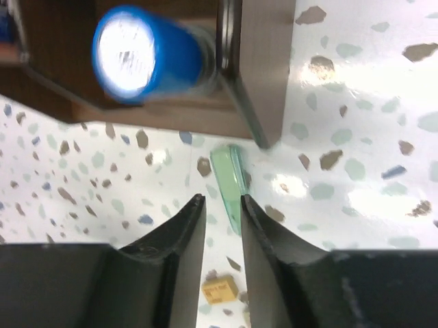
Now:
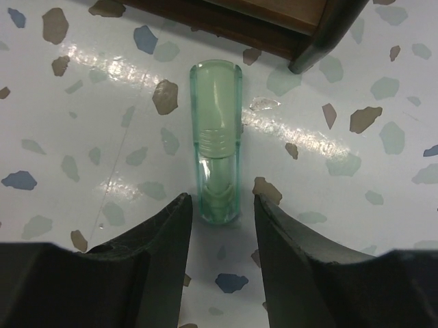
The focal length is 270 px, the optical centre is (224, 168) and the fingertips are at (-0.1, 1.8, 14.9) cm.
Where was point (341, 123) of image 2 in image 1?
[313, 165]
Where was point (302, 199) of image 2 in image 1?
[298, 216]
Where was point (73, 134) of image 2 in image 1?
[163, 193]
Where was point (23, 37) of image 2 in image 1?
[130, 148]
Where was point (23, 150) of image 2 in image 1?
[143, 204]
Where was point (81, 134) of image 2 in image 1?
[167, 193]
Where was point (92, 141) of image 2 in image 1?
[173, 195]
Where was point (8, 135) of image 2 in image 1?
[135, 197]
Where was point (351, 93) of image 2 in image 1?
[316, 144]
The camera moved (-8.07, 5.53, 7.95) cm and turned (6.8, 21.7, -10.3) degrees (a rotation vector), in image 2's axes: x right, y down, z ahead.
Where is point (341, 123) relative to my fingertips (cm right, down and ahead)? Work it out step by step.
Match in image 1: (313, 165)
Lens distortion: small
With the camera's turn undone = (313, 165) rotated by (-6.8, -21.7, 10.3) degrees = (205, 203)
Parallax in x = 205 − 341 = -136 px
Pixels from centre = 205 − 224 = -19 px
Depth = (focal length × move right − pixels from centre × move ahead) / parallax = (270 × (-8.07) − (-19) × 7.95) / (-136) = (-2178.9 − (-151.05)) / (-136) = -2027.85 / (-136) = 14.9 cm
Right of the camera = (x − centre x) × depth / focal length = (341 − 224) × 14.9 / 270 = 6.5 cm
Down from the camera = (y − centre y) × depth / focal length = (123 − 168) × 14.9 / 270 = -2.5 cm
Offset = (right, down, depth) − fingertips = (6.5, -2.5, 14.9) − (-0.1, 1.8, 14.9) = (6.6, -4.3, 0.0) cm
Between the fingers? no
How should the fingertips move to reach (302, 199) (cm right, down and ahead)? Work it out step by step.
Match in image 1: (298, 216)
Lens distortion: small
With the camera's turn undone = (298, 216) rotated by (-6.8, -21.7, 10.3) degrees = (182, 252)
Parallax in x = 182 − 302 = -120 px
Pixels from centre = 182 − 224 = -42 px
Depth = (focal length × move right − pixels from centre × move ahead) / parallax = (270 × (-8.07) − (-42) × 7.95) / (-120) = (-2178.9 − (-333.9)) / (-120) = -1845 / (-120) = 15.4 cm
Right of the camera = (x − centre x) × depth / focal length = (302 − 224) × 15.4 / 270 = 4.4 cm
Down from the camera = (y − centre y) × depth / focal length = (199 − 168) × 15.4 / 270 = 1.8 cm
Offset = (right, down, depth) − fingertips = (4.4, 1.8, 15.4) − (-0.1, 1.8, 14.9) = (4.5, 0.0, 0.5) cm
Between the fingers? maybe
